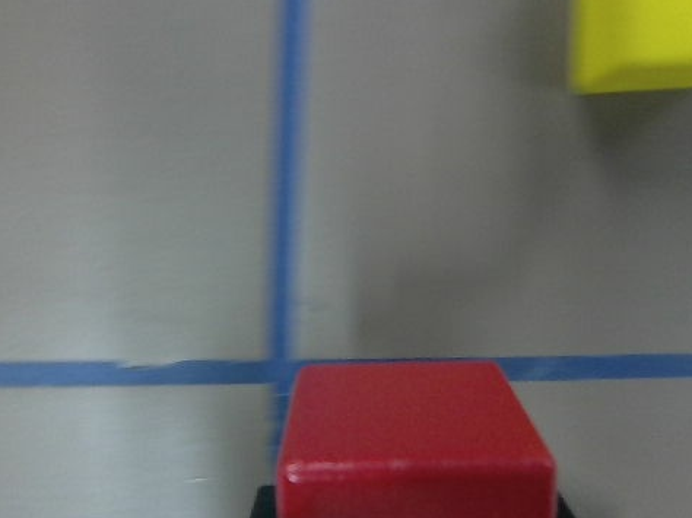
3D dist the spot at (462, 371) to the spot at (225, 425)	149 mm
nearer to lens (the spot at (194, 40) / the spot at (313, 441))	the spot at (313, 441)
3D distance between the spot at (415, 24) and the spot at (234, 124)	82 mm
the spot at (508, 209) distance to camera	275 mm
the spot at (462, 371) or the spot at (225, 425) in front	the spot at (462, 371)
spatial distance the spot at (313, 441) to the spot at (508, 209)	170 mm
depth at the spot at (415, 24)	268 mm
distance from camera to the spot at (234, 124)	272 mm
